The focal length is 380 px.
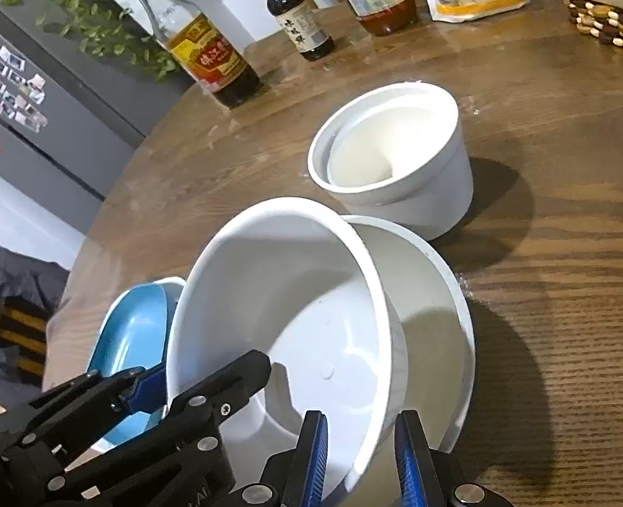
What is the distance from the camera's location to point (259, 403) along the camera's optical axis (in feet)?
0.548

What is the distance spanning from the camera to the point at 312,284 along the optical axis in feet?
0.531

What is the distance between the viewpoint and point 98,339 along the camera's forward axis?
0.311 meters

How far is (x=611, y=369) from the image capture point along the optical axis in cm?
12.2

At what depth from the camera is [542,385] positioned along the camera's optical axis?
5.42 inches

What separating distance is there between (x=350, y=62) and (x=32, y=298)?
1.052 meters

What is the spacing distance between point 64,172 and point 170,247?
1395 millimetres

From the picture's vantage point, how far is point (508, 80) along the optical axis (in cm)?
25.2

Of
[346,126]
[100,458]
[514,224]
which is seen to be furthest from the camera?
[346,126]

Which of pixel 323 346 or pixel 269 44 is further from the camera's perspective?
pixel 269 44

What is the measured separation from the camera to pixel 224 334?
17.0 cm

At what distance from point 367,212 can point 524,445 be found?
0.130 m

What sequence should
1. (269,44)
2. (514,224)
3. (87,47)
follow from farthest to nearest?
(87,47), (269,44), (514,224)

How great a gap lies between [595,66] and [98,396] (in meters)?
0.388

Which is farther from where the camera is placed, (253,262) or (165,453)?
(253,262)

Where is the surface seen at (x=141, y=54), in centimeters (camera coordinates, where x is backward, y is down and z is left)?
(-121.5, -77.8, 65.6)

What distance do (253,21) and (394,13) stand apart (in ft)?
4.125

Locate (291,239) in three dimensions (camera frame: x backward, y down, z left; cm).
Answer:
(-15.1, -0.5, 0.8)

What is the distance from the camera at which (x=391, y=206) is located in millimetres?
178

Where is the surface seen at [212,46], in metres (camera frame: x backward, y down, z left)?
(-0.422, -0.263, 0.128)

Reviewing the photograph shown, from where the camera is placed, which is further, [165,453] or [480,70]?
[480,70]

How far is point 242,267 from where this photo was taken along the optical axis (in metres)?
0.163

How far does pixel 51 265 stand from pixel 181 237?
2.981 feet
